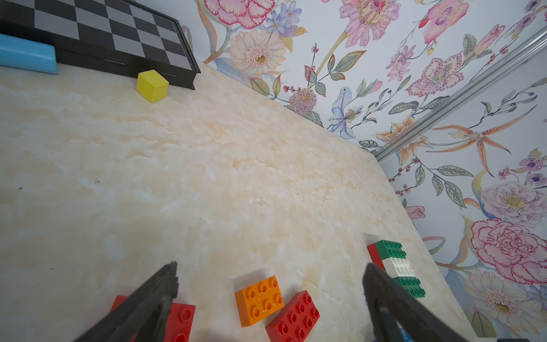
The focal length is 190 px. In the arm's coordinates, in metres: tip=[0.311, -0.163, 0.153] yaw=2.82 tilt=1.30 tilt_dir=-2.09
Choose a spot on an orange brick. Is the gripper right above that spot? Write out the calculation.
Orange brick: at (259, 299)
Where the gripper would land: (193, 314)
Error right in the image: about 0.068 m
Error up in the image: about 0.018 m
Image right, in the arm's axes = (cos(yaw), sin(yaw)) = (cos(2.82), sin(2.82)) = (-0.949, 0.316)
Image up, in the arm's axes = (-sin(yaw), cos(yaw)) = (-0.316, -0.949)
Move = error right * image right + error up * image up = 0.068 * (-0.949, 0.316) + 0.018 * (-0.316, -0.949) = (-0.070, 0.004) m
Target = tip + move = (0.311, -0.163) + (-0.070, 0.004) = (0.241, -0.159) m
Length of the move = sqrt((-0.070)^2 + 0.004^2) = 0.070 m
Lined up (within 0.02 m)? 0.070 >= 0.02, so no
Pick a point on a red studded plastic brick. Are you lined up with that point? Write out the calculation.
Red studded plastic brick: at (291, 327)
Where the gripper would land: (193, 314)
Error right in the image: about 0.110 m
Error up in the image: about -0.002 m
Image right, in the arm's axes = (cos(yaw), sin(yaw)) = (cos(2.82), sin(2.82)) = (-0.949, 0.316)
Image up, in the arm's axes = (-sin(yaw), cos(yaw)) = (-0.316, -0.949)
Move = error right * image right + error up * image up = 0.110 * (-0.949, 0.316) + (-0.002) * (-0.316, -0.949) = (-0.104, 0.037) m
Target = tip + move = (0.311, -0.163) + (-0.104, 0.037) = (0.207, -0.126) m
Length of the move = sqrt((-0.104)^2 + 0.037^2) = 0.110 m
Lined up (within 0.02 m)? 0.110 >= 0.02, so no
